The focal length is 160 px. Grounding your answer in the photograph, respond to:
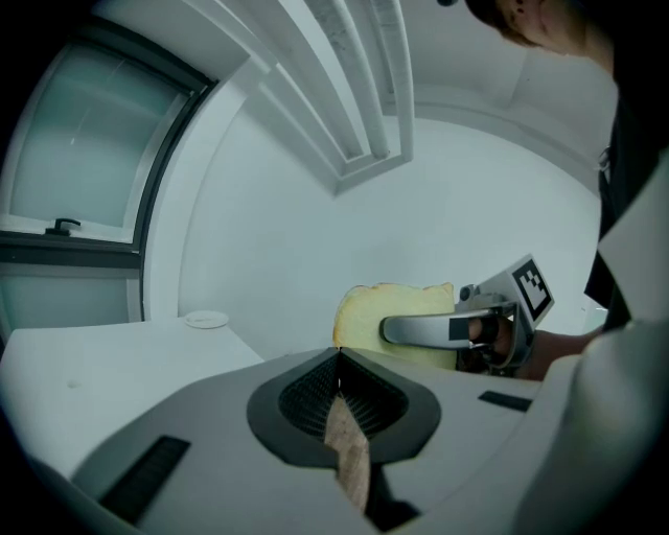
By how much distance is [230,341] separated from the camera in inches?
18.36

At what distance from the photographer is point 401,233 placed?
93.4cm

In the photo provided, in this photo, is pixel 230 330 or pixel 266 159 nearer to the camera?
pixel 230 330

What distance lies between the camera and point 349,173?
1140mm

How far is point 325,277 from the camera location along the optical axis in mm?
1113

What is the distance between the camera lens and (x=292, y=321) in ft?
3.507

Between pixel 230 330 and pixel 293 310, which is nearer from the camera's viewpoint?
pixel 230 330

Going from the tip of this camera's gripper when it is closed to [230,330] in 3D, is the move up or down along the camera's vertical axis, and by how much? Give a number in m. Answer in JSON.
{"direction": "down", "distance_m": 0.192}

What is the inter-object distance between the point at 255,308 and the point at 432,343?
35.95 inches

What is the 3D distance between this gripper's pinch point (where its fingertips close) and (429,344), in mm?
66

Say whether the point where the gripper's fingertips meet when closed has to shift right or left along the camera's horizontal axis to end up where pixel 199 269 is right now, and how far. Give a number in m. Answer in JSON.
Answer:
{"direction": "left", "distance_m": 0.547}

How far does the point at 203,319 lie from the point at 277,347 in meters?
0.719

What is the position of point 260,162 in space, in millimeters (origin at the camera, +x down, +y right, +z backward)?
(-472, -334, -589)

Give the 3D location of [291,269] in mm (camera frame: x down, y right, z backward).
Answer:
(7, -293, -1015)

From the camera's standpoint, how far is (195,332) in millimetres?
416

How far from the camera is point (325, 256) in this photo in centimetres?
113.6

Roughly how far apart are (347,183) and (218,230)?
0.962m

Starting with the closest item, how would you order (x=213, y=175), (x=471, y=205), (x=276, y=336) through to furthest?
(x=213, y=175) → (x=471, y=205) → (x=276, y=336)

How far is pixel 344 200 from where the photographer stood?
3.707ft

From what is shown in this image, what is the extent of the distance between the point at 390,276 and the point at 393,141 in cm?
105.4

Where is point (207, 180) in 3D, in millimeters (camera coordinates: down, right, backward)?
(-316, -460, -431)

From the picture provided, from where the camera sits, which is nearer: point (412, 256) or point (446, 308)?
point (446, 308)

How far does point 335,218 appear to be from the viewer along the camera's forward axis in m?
1.140

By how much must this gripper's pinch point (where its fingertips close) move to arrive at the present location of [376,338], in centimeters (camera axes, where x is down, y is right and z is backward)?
(0.7, 2.8, -1.8)

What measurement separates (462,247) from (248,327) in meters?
1.330

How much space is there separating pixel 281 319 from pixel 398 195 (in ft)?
3.849

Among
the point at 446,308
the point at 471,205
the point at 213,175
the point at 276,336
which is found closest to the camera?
the point at 446,308
